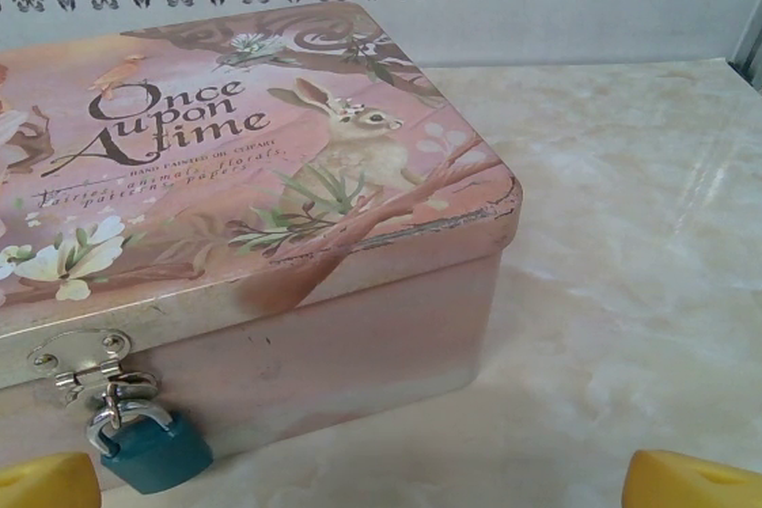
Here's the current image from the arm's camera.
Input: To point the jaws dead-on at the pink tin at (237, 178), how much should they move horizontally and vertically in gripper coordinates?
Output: Move 3.6 cm to the left and 3.0 cm up.
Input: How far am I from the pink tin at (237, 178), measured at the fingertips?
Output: That's about 9.9 cm.
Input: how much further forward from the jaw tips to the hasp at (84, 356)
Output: Approximately 4.0 cm.
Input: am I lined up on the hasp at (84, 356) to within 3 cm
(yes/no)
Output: No
